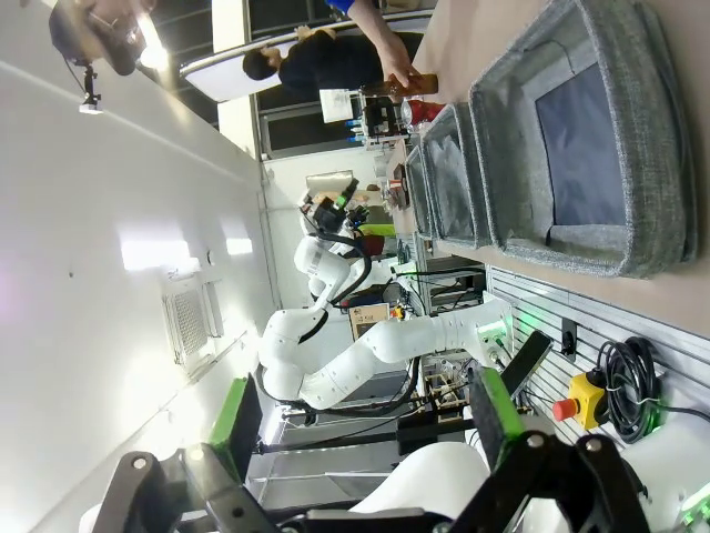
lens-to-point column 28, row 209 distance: 1.46 metres
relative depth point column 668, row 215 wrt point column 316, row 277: -1.03 metres
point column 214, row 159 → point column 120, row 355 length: 2.88 metres
